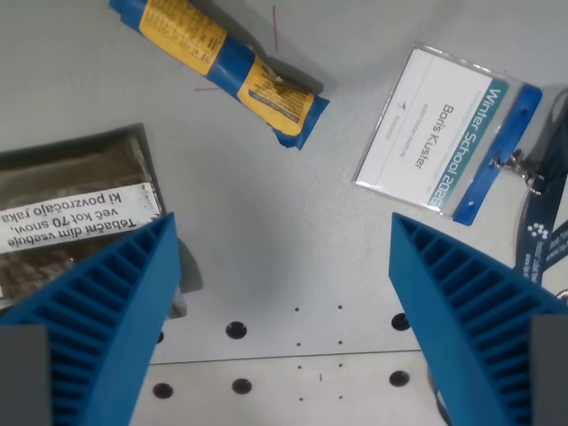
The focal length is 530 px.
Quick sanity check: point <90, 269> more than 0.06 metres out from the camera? yes
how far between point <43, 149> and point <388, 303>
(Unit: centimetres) 29.1 centimetres
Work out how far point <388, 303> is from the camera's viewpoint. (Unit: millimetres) 446 millimetres
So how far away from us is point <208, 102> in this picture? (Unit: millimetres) 376 millimetres
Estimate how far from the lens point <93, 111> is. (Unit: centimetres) 37.8 centimetres
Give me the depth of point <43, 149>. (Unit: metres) 0.388 metres
